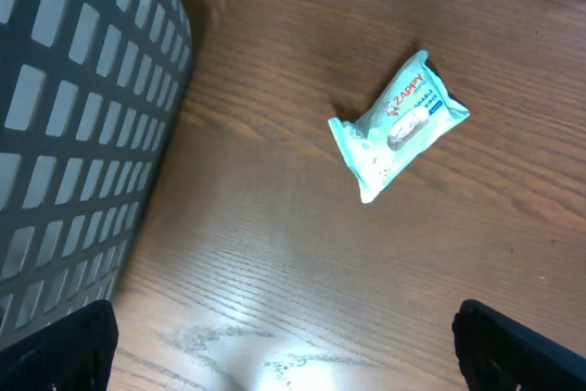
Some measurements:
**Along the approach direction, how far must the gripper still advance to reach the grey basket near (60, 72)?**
approx. 9.5 cm

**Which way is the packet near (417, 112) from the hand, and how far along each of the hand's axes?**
11.4 cm to the right, 0.6 cm up, 22.7 cm forward

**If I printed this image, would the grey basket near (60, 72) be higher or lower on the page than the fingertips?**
higher

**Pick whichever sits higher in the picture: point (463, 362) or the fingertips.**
the fingertips

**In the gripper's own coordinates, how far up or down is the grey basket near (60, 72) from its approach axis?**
5.3 cm up

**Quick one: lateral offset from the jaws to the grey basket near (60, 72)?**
10.0 cm to the left

